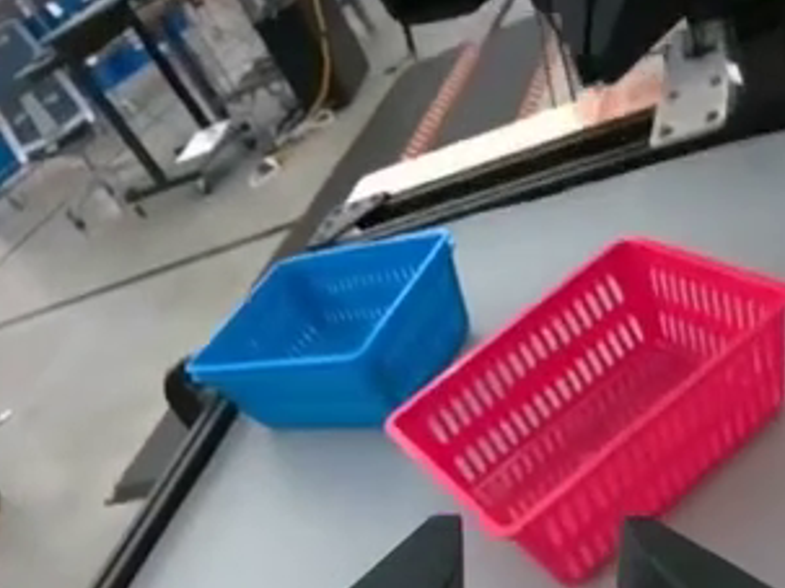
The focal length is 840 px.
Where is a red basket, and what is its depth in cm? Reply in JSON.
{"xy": [581, 418], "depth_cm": 40.4}
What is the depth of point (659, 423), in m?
0.315
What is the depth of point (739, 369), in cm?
32.6
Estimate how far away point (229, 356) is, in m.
0.543
